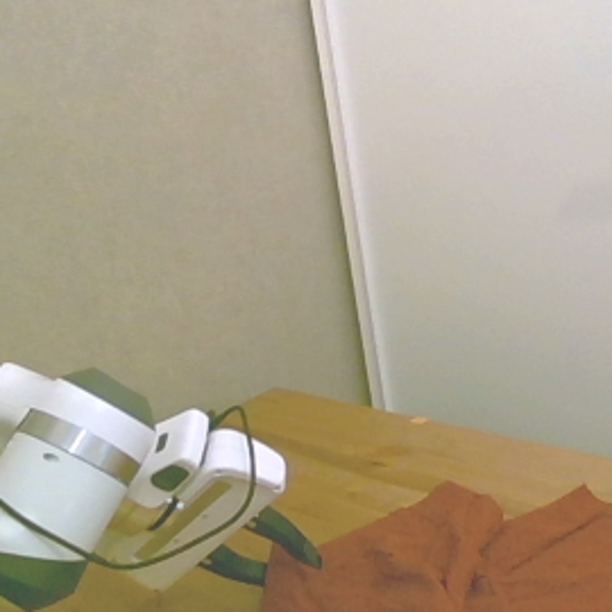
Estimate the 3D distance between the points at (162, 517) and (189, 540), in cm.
4.8
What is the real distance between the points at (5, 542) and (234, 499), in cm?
21.9
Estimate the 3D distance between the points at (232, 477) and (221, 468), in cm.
1.9
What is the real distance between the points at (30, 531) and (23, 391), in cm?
12.2
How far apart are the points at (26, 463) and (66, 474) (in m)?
0.031
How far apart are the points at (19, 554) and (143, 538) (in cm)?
20.8
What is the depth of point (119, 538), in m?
0.819
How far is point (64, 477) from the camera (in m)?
0.642
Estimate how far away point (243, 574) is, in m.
0.863
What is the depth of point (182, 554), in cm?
83.2
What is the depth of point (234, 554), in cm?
86.5
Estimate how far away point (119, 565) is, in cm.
83.7
